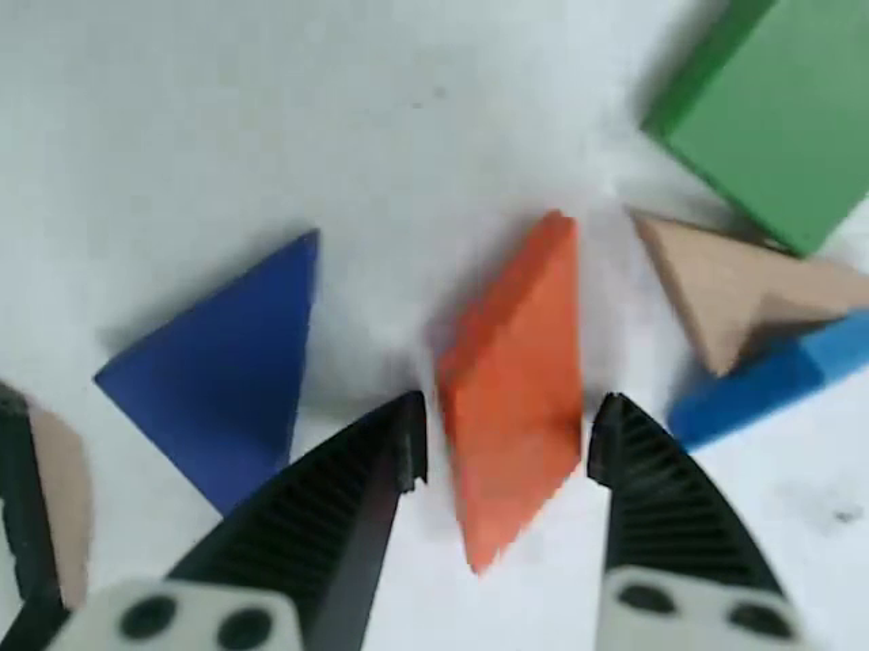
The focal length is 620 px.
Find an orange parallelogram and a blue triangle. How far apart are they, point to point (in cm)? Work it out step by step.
Orange parallelogram: at (516, 368), depth ≈ 12.9 cm
Blue triangle: at (224, 373), depth ≈ 13.3 cm
Gap across the image ≈ 6.2 cm
Depth gap = 13.3 − 12.9 = 0.4 cm
Total distance = √(gap across the image² + depth gap²) = √(6.2² + 0.4²) = 6.2 cm
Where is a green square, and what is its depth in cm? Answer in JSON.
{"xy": [767, 114], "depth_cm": 10.7}
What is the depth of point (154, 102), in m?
0.109
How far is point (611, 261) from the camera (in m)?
0.133
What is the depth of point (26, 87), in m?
0.104
